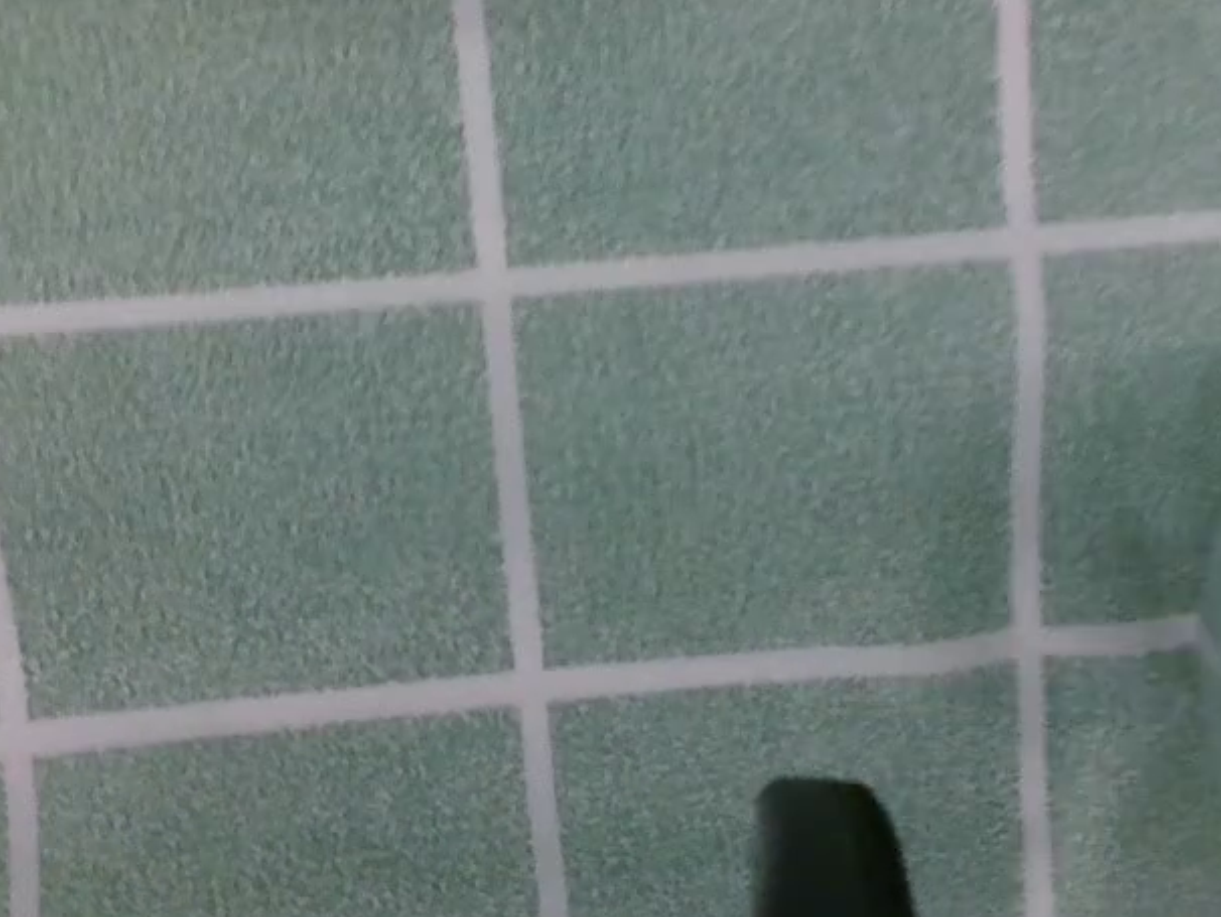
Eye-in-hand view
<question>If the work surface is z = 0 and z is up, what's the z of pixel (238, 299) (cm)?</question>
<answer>approx. 0.0 cm</answer>
